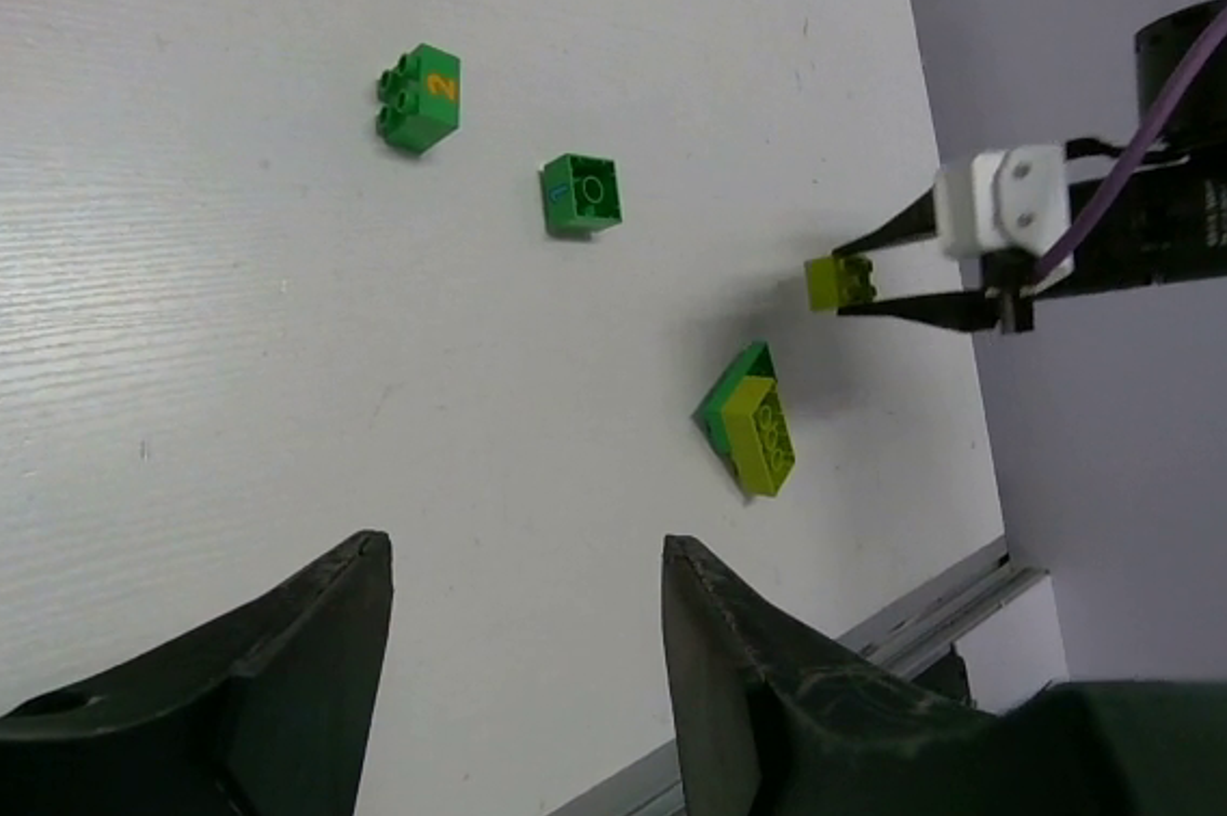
What's the real length of the yellow-green lego at (754, 422), longest dimension? A rough figure will do. Tell me briefly.
=> Roughly 69 mm at its longest.
Which is closer to the camera if you compare the dark green lego at (420, 91) and the yellow-green lego at (754, 422)? Answer in a sentence.
=> It looks like the dark green lego is nearer.
